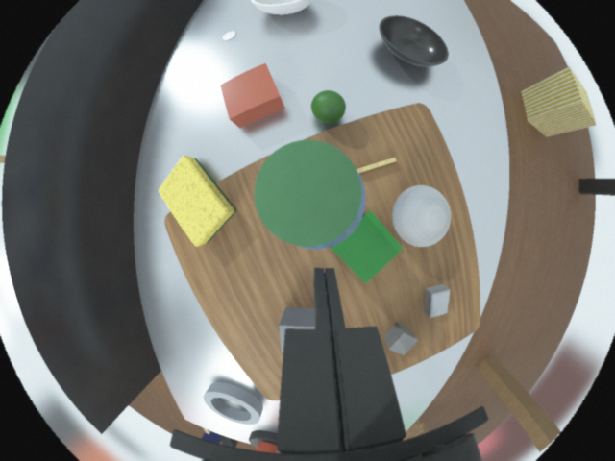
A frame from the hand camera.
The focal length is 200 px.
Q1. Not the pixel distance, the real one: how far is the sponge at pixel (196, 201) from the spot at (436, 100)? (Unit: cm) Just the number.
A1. 30.1

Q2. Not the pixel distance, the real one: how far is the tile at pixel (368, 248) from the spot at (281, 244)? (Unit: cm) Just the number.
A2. 9.0

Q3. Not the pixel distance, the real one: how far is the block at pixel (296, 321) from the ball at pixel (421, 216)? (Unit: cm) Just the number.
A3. 15.1

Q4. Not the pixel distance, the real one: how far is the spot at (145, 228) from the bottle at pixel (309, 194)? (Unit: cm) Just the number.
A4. 29.0

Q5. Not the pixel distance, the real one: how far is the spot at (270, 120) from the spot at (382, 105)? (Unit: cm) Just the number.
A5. 12.6

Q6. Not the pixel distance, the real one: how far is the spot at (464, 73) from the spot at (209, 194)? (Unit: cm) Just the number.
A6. 37.3

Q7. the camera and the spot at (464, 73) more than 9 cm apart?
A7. yes

